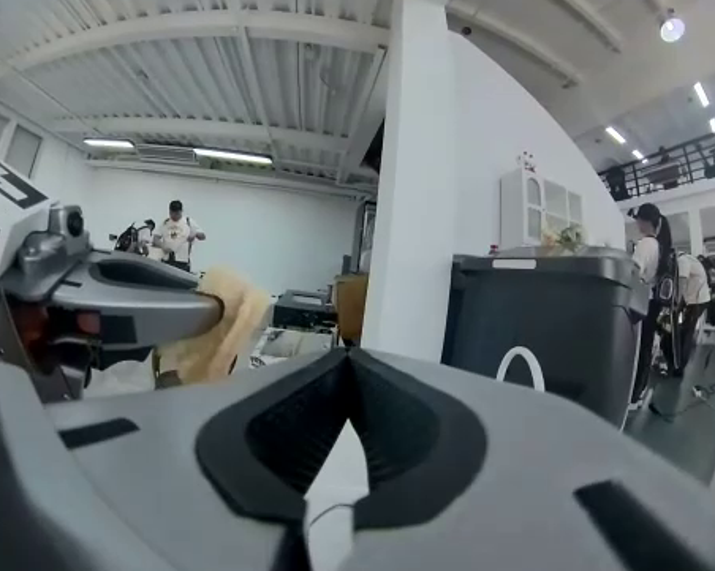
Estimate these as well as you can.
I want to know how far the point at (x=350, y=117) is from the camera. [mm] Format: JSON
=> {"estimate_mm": 2335}
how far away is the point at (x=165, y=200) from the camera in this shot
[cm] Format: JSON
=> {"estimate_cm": 344.4}
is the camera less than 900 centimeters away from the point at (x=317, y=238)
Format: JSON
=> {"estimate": true}
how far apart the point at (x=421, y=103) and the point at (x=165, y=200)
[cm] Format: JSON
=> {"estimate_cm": 473.6}
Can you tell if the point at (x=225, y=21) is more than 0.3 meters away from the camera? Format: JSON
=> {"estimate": true}
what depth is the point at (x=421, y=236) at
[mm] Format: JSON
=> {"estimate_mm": 781}
